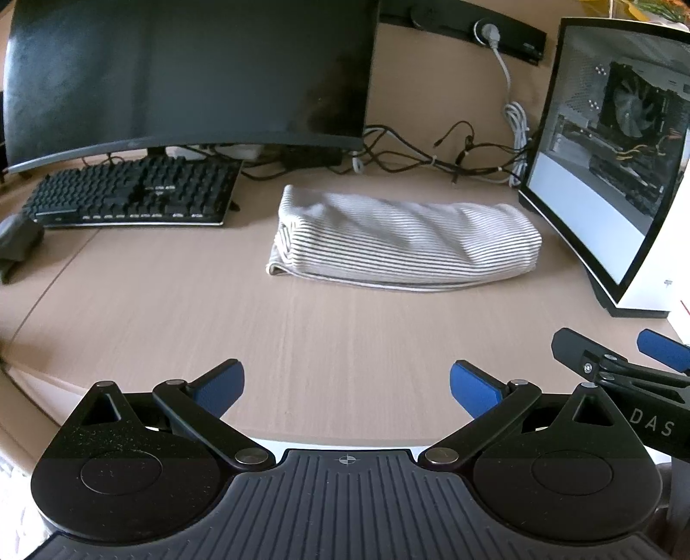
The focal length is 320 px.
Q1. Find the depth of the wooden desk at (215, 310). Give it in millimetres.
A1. approx. 282 mm

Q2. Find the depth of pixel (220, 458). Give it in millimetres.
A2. approx. 60 mm

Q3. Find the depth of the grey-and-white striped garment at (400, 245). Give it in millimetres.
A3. approx. 311 mm

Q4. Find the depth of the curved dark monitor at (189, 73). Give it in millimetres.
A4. approx. 334 mm

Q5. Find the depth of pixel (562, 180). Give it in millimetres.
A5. approx. 458 mm

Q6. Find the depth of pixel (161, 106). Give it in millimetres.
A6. approx. 357 mm

